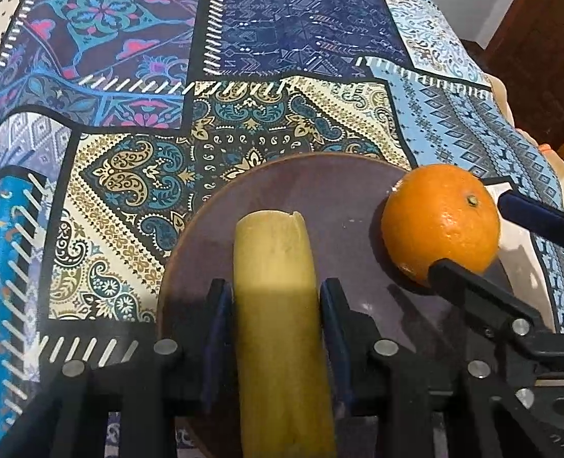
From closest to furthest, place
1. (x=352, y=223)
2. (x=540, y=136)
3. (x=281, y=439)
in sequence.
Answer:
1. (x=281, y=439)
2. (x=352, y=223)
3. (x=540, y=136)

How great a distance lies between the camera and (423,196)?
0.136 metres

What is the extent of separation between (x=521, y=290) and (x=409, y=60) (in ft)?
0.784

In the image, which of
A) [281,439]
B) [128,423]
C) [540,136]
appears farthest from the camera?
[540,136]

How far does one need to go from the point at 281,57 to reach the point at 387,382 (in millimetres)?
243

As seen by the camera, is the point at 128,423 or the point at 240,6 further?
the point at 240,6

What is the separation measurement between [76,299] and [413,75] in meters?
0.324

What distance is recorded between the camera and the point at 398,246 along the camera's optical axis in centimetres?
14.6

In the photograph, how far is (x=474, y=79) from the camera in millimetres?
287

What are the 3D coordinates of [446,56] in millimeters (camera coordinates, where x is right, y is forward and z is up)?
(190, 285, 194)

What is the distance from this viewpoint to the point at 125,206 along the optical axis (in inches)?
6.11

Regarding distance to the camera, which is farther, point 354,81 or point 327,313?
point 354,81

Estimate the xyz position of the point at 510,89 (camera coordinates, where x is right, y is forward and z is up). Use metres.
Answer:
(1.438, 1.434, 0.837)

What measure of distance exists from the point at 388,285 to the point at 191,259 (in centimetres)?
10.1

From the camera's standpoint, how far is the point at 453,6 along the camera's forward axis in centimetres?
124.7

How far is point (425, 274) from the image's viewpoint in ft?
0.462

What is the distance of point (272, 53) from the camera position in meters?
0.233

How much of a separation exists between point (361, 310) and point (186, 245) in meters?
0.089

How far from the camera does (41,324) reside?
11.6 cm

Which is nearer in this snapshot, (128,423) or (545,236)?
(128,423)

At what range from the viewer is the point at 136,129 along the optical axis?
0.587ft

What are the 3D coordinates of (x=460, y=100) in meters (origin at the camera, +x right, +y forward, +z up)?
(0.188, 0.272, 0.131)

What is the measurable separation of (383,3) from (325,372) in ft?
1.255
